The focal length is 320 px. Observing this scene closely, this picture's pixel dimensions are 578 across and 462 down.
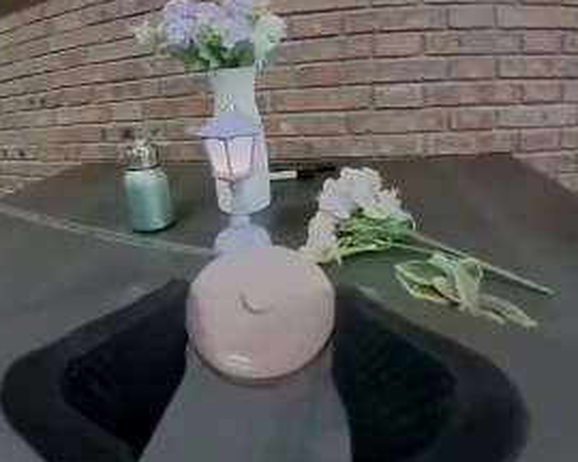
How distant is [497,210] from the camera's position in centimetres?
46.2

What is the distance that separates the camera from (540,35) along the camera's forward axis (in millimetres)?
547

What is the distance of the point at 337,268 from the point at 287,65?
0.51 meters

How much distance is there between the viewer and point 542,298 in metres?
0.29

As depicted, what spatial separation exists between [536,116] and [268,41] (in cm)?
65.9

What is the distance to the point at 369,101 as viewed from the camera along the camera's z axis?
0.68 meters

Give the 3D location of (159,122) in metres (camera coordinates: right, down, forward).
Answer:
(-0.343, -0.272, 0.776)

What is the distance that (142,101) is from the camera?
2.478ft

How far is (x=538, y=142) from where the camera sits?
663 millimetres

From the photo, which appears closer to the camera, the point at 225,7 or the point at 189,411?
the point at 189,411

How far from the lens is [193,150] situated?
79.8 centimetres

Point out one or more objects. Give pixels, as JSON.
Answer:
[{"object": "small round pink tape measure", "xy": [260, 317]}]

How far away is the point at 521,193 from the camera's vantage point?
500mm

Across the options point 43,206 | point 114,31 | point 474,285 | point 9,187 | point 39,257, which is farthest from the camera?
point 9,187

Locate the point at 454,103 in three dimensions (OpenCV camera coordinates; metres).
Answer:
(0.382, -0.265, 0.653)

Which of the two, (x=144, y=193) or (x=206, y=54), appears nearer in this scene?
(x=206, y=54)

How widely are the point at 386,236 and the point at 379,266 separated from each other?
1.63 inches

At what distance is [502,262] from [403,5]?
0.56 metres
